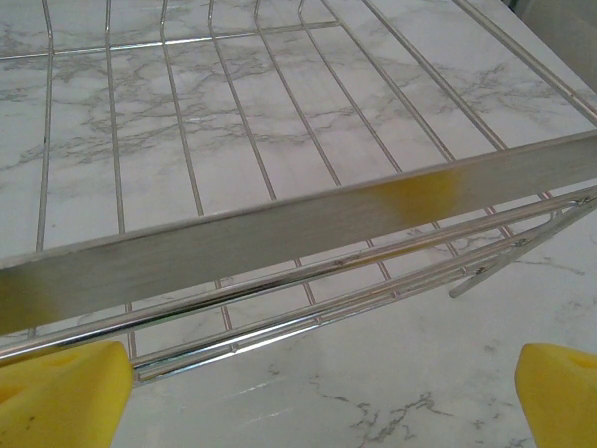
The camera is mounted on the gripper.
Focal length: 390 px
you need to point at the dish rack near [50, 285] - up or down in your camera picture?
Up.
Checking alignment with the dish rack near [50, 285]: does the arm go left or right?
Left.
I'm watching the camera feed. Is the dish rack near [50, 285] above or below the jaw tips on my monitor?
Above.
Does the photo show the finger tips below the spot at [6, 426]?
No.
